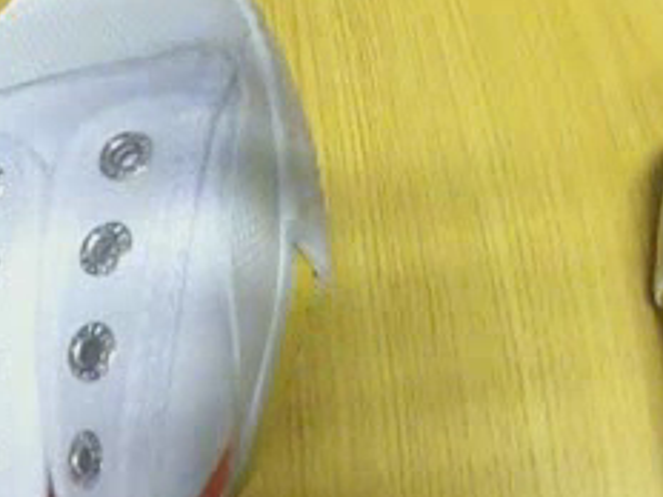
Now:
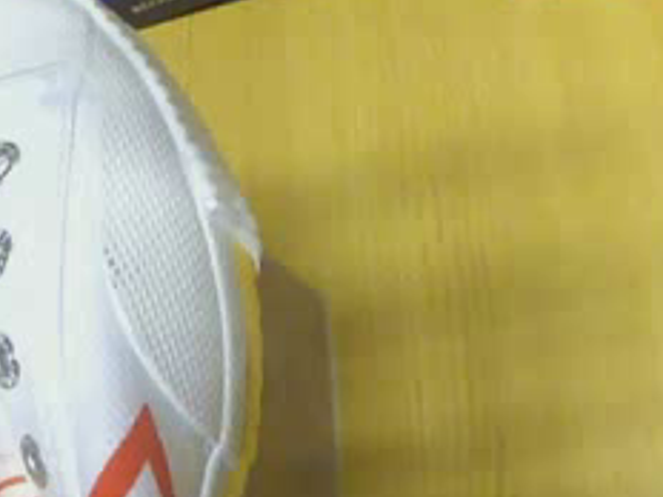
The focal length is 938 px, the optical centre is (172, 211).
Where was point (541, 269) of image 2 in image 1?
hidden
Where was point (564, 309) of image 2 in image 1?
hidden
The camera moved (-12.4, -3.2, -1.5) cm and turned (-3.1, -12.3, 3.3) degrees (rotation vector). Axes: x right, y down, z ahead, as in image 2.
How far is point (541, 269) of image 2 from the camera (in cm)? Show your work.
Match in image 1: hidden, so can't triangulate
Estimated depth ≈ 39.6 cm
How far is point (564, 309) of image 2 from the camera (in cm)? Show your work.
Match in image 1: hidden, so can't triangulate
Estimated depth ≈ 38.2 cm
